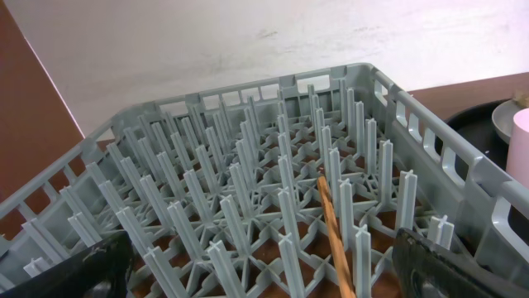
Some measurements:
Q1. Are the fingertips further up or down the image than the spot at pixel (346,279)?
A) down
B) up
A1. B) up

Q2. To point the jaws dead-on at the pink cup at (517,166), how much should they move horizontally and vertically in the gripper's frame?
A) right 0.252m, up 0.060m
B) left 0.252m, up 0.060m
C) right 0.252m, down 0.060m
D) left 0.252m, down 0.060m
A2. C) right 0.252m, down 0.060m

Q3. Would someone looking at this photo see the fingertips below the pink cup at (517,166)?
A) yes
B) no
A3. A) yes

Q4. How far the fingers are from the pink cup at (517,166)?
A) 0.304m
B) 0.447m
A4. A) 0.304m

